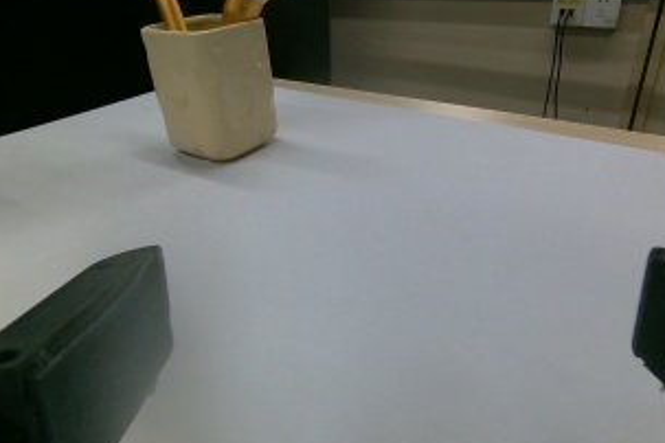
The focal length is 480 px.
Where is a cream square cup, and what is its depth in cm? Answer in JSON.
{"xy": [211, 60], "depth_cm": 36.6}
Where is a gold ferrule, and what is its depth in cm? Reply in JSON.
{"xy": [242, 7], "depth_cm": 38.6}
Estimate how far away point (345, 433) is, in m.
0.183
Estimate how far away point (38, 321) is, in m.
0.063
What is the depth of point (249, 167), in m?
0.401
